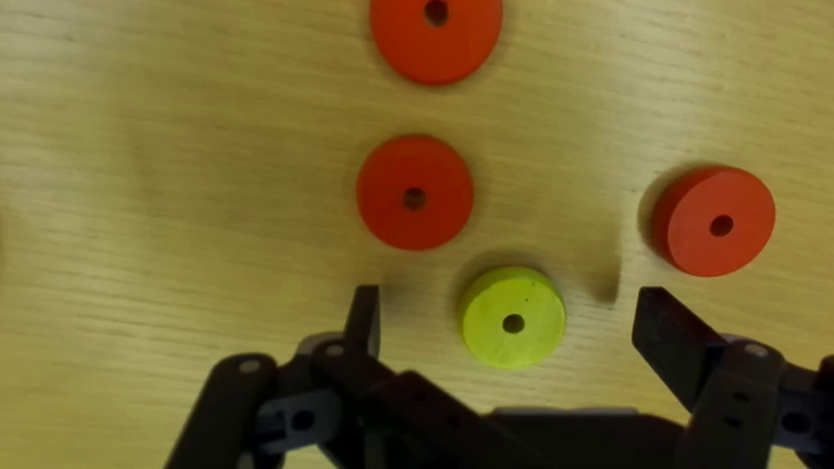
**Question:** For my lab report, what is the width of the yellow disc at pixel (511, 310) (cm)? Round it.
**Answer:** 4

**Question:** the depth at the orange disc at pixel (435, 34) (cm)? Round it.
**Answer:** 13

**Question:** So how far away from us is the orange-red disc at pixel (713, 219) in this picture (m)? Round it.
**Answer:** 0.15

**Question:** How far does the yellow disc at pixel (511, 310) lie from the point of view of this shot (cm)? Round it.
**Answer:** 16

